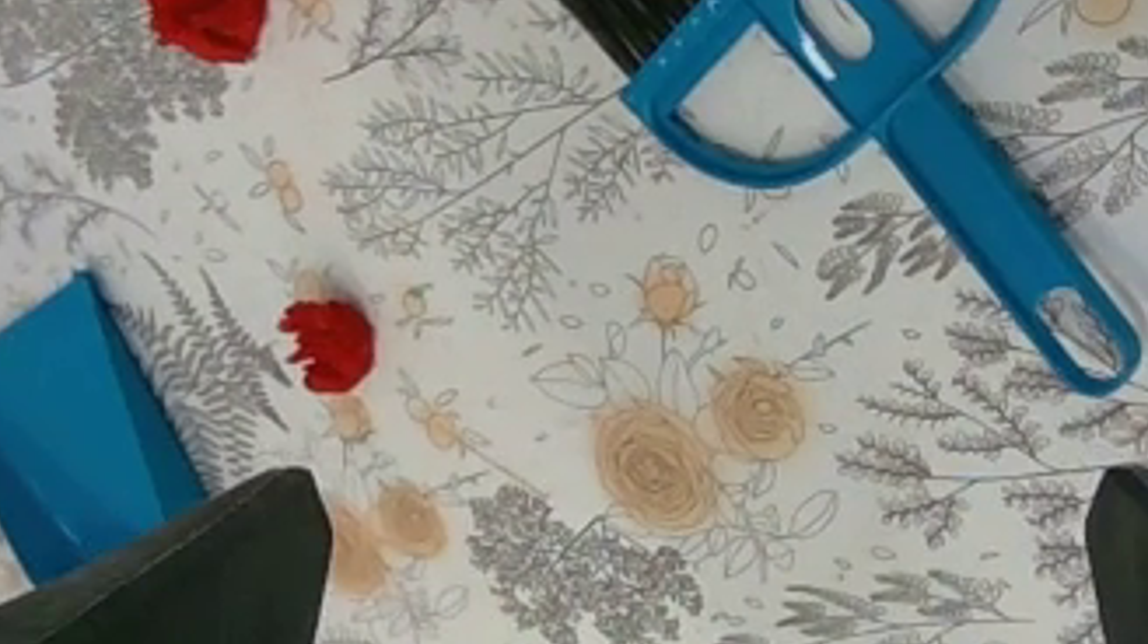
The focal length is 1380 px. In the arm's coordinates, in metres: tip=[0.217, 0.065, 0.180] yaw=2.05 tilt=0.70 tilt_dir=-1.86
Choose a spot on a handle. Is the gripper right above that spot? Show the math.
Handle: pixel (960, 173)
Where the gripper would land: (1132, 139)
Gap right in the image ≈ -0.034 m
Gap up in the image ≈ -0.011 m
Image right, in the arm's axes = (cos(yaw), sin(yaw)) = (cos(2.05), sin(2.05)) = (-0.461, 0.887)
Image up, in the arm's axes = (-sin(yaw), cos(yaw)) = (-0.887, -0.461)
Move = gap right * image right + gap up * image up = -0.034 * (-0.461, 0.887) + (-0.011) * (-0.887, -0.461) = (0.025, -0.025) m
Target = tip + move = (0.217, 0.065) + (0.025, -0.025) = (0.242, 0.040) m
Length of the move = sqrt(0.025^2 + (-0.025)^2) = 0.035 m
Lined up (within 0.02 m)? 0.035 >= 0.02, so no
